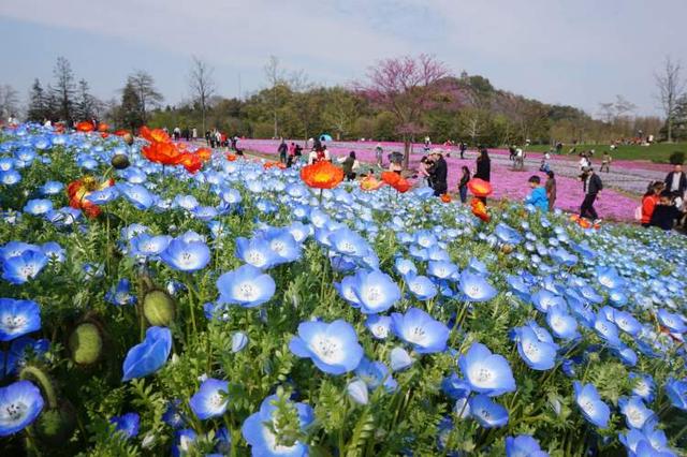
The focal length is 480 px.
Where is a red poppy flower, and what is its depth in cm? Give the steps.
Position in the image: (322, 175)
Edge pixels: (301, 174), (342, 176)
Size in pixels = √((342 − 301)² + (176 − 174)²) = 41 px
Physical size ≈ 6.2 cm
Distance = focal length × physical size / size in pixels = 480 × 6.2 / 41 = 72.6 cm
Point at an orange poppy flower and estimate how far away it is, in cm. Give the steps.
Position in the image: (84, 192)
Edge pixels: (73, 207), (111, 178)
Size in pixels = √((111 − 73)² + (207 − 178)²) = 48 px
Physical size ≈ 6.2 cm
Distance = focal length × physical size / size in pixels = 480 × 6.2 / 48 = 62.0 cm
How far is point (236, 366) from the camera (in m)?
0.436
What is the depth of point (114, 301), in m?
0.501
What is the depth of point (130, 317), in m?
0.500
